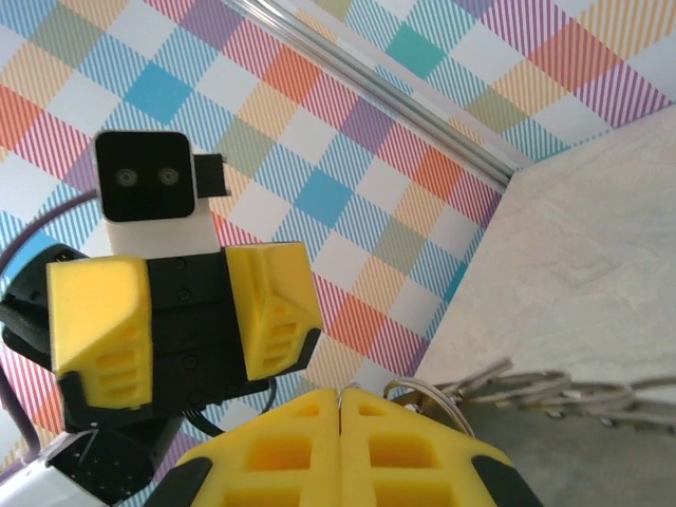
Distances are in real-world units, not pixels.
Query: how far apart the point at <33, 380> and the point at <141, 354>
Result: 69.9 centimetres.
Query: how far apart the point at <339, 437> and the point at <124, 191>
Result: 16.3 centimetres.
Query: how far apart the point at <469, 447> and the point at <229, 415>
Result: 71.9 centimetres.
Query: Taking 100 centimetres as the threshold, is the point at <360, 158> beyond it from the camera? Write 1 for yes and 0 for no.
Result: 0
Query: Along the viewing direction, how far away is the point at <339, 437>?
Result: 6.9 centimetres.
